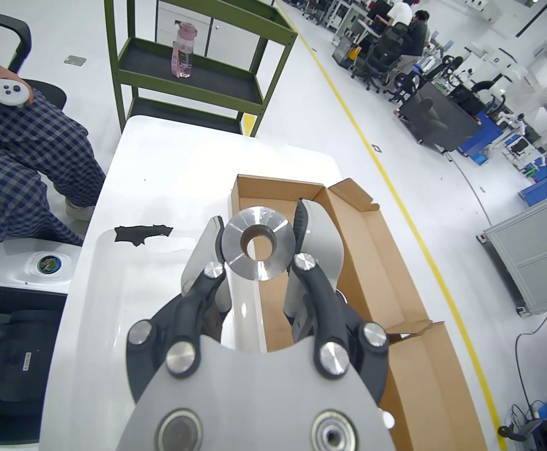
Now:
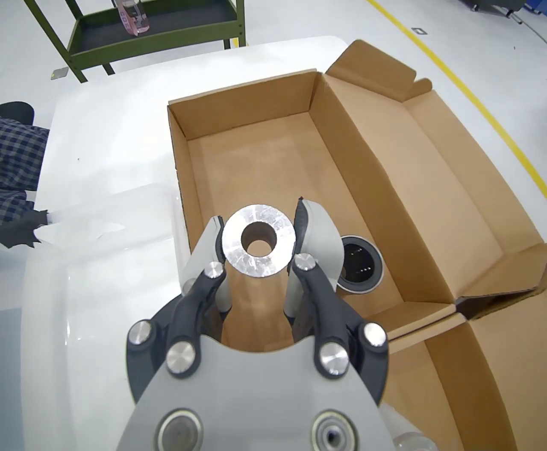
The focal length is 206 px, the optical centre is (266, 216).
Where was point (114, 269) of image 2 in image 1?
[166, 275]
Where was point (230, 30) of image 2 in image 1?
[253, 109]
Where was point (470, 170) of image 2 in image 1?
[391, 264]
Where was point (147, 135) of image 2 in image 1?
[202, 181]
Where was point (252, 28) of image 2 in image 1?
hidden
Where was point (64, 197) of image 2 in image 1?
[127, 206]
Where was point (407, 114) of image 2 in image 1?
[362, 220]
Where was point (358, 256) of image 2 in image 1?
hidden
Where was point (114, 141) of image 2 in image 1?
[176, 177]
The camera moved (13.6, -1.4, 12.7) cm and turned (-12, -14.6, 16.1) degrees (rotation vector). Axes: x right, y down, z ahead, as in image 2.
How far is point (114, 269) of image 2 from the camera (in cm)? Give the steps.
Match in image 1: (166, 275)
Lens distortion: small
With the camera's turn undone = (166, 275) rotated by (12, 14.6, -16.1) degrees = (239, 243)
Parallax in x = 239 - 114 = 125 px
Pixels from centre = 239 - 266 = -27 px
Depth = (focal length × move right - pixels from centre × move ahead) / parallax = (206 × 13.6 - (-27) × 12.7) / 125 = (2801.6 - (-342.9)) / 125 = 3144.5 / 125 = 25.2 cm
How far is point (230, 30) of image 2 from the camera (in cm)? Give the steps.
Match in image 1: (253, 109)
Lens distortion: too large to triangulate
Estimated depth ≈ 72.1 cm
